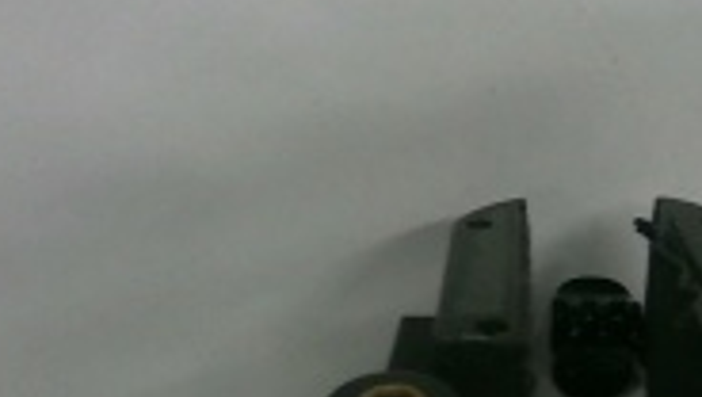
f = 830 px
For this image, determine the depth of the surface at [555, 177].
approx. 12.0 cm
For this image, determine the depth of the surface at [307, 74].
approx. 13.3 cm
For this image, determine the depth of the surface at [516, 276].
approx. 8.4 cm
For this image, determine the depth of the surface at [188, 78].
approx. 13.7 cm
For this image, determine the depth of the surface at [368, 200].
approx. 12.4 cm
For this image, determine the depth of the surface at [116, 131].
approx. 13.6 cm
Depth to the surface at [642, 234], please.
approx. 11.2 cm
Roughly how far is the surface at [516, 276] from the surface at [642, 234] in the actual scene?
approx. 3.7 cm
